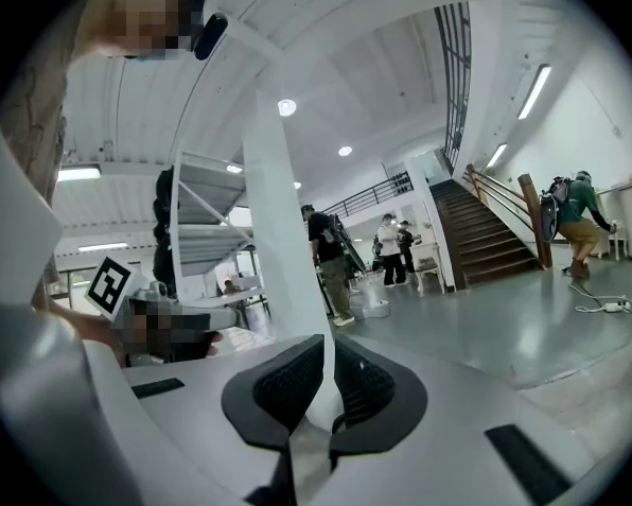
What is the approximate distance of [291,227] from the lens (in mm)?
897

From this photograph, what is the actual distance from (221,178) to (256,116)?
0.52m

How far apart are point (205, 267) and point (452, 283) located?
3.17 m

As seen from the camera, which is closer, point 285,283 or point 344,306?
point 285,283

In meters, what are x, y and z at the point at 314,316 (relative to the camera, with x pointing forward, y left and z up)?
(0.863, 0.011, -0.358)

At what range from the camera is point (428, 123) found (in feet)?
13.75

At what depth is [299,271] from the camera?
2.836ft

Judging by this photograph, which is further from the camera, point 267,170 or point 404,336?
point 404,336

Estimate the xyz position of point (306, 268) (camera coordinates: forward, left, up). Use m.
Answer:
(0.911, 0.052, -0.091)

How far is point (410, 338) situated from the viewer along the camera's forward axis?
3.624 feet

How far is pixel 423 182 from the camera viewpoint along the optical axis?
6.280 feet

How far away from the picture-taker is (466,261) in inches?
75.72

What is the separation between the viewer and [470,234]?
219.8cm

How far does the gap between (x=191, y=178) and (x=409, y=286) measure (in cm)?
347.9

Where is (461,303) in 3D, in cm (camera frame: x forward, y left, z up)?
(130.7, -157.4, -54.6)

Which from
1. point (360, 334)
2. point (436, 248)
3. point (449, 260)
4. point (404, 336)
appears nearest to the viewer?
point (404, 336)

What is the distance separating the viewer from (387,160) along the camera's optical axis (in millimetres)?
6410

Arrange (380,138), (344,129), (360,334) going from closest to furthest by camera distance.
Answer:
1. (360,334)
2. (344,129)
3. (380,138)

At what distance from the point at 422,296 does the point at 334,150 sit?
18.631ft

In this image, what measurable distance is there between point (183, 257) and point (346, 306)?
1830 millimetres

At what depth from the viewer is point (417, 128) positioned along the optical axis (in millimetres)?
4528

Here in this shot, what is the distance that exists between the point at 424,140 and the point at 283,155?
7389 mm

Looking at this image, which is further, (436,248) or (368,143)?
(368,143)
